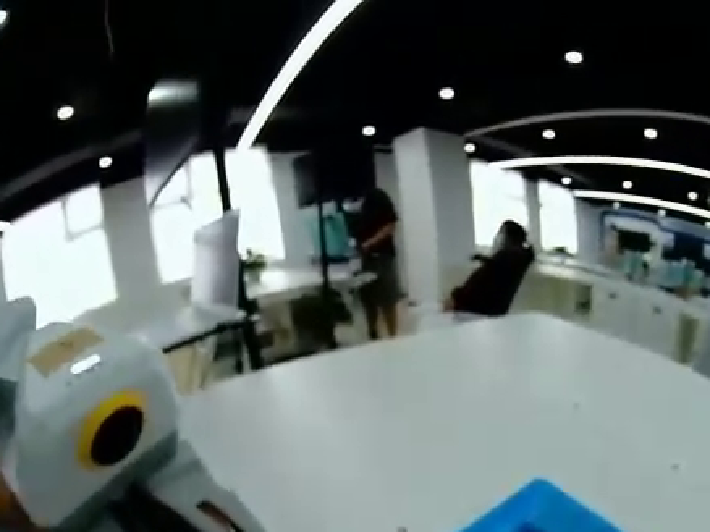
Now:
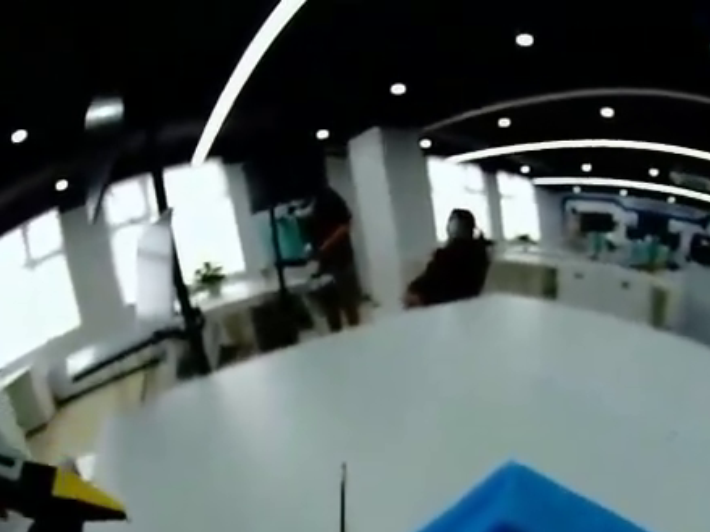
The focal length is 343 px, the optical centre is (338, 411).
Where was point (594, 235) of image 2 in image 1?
[631, 254]
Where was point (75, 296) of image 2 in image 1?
[112, 271]
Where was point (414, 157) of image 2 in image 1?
[458, 160]
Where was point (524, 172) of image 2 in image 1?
[565, 183]
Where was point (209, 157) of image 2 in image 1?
[255, 144]
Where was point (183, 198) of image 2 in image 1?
hidden
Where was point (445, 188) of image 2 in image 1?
[487, 193]
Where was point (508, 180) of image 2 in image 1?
[549, 189]
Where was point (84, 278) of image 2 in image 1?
[123, 254]
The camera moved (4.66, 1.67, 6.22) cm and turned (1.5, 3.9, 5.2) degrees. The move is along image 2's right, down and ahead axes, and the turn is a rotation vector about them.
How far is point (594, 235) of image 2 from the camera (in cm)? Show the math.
In image 1: (631, 254)
Lens distortion: too large to triangulate
Depth by eye ~ 348.7 cm
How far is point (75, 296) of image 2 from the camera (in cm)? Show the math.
In image 1: (112, 271)
Lens distortion: too large to triangulate
Depth by eye ~ 312.3 cm
